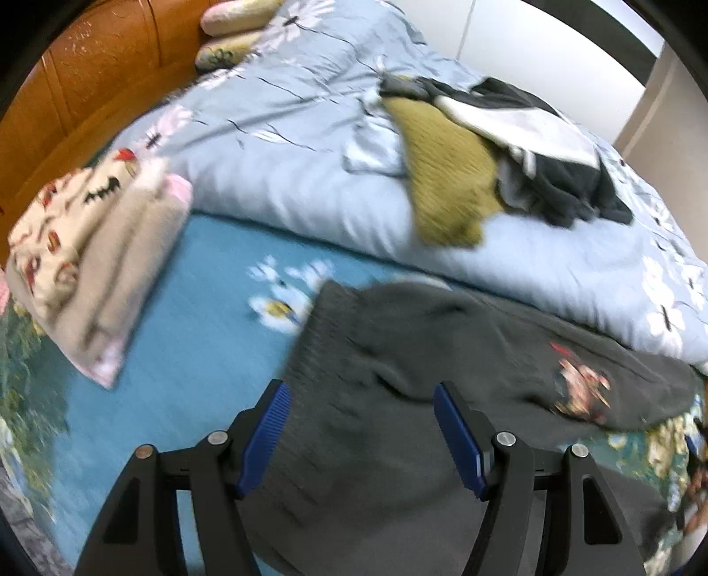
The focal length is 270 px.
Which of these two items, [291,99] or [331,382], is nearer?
[331,382]

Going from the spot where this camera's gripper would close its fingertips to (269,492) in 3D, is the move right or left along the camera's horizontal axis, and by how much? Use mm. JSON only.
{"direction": "left", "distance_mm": 70}

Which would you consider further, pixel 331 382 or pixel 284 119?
pixel 284 119

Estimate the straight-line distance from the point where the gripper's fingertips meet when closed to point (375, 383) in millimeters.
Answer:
92

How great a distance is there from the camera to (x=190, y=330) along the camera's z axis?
23.7 cm

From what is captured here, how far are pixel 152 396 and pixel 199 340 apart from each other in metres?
0.08

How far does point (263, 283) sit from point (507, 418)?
0.879ft

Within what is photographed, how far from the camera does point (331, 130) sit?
328 millimetres

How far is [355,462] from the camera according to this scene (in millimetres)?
198

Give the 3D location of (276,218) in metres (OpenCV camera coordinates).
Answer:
(-0.087, -0.098, 0.273)

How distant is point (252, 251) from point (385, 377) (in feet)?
0.64

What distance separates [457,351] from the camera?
21.8cm

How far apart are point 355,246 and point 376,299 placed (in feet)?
0.23

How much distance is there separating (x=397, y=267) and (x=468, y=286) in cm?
8.2

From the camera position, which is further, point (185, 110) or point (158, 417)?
point (185, 110)

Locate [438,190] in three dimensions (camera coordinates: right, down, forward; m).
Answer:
(0.080, -0.118, 0.244)

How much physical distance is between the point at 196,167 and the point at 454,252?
308 mm

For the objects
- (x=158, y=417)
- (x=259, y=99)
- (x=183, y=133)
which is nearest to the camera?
(x=158, y=417)

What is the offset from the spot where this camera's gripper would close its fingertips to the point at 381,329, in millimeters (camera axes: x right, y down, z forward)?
(21, -18, 100)

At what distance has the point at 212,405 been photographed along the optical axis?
0.21 metres

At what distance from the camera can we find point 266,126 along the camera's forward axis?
30.5 cm

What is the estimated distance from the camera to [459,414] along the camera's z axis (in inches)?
3.28

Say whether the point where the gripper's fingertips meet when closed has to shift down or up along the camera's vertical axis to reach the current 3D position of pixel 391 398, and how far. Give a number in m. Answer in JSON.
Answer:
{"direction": "down", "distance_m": 0.038}

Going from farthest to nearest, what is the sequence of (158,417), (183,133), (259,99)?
(259,99) > (183,133) > (158,417)

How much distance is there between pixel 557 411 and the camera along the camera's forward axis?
0.672 ft

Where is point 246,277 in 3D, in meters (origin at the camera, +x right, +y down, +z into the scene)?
(-0.116, -0.034, 0.267)

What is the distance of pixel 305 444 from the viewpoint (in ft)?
0.65
